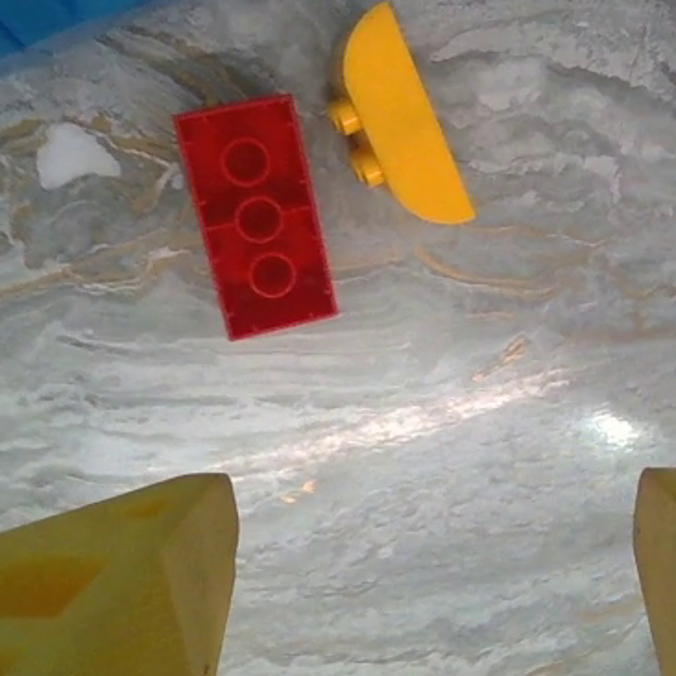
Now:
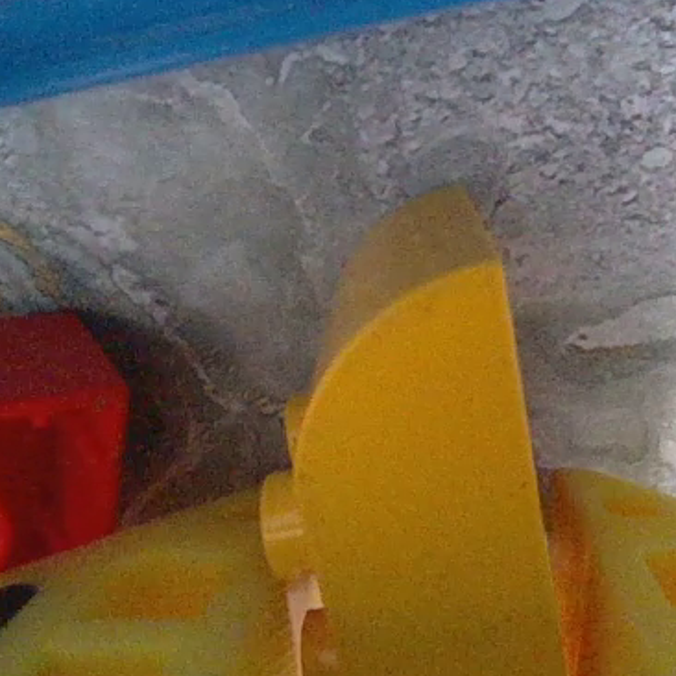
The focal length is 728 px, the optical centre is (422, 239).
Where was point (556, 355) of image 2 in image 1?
[427, 66]
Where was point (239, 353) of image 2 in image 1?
[305, 91]
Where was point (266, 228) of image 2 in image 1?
[306, 36]
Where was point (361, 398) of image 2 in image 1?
[366, 38]
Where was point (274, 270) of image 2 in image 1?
[312, 53]
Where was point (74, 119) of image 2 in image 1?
[225, 7]
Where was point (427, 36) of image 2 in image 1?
out of view
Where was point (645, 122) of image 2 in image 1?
out of view
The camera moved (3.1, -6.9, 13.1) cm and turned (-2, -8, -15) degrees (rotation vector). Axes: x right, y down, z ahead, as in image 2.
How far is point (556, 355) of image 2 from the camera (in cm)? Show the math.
Same point in image 1: (427, 66)
Lens distortion: small
Without the rotation = (427, 66) rotated by (2, 8, 15) degrees = (578, 57)
Parallax in y = 57 - 355 = -298 px
Pixels from centre = 57 - 239 = -182 px
Depth = (focal length × move down - pixels from centre × move ahead) / parallax = (728 × (-6.9) - (-182) × 13.1) / (-298) = (-5023.2 - (-2384.2)) / (-298) = -2639 / (-298) = 8.9 cm
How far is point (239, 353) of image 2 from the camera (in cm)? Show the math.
Same point in image 1: (305, 91)
Lens distortion: small
Without the rotation = (305, 91) rotated by (2, 8, 15) degrees = (451, 54)
Parallax in y = 54 - 353 = -299 px
Pixels from centre = 54 - 239 = -185 px
Depth = (focal length × move down - pixels from centre × move ahead) / parallax = (728 × (-6.9) - (-185) × 13.1) / (-299) = (-5023.2 - (-2423.5)) / (-299) = -2599.7 / (-299) = 8.7 cm
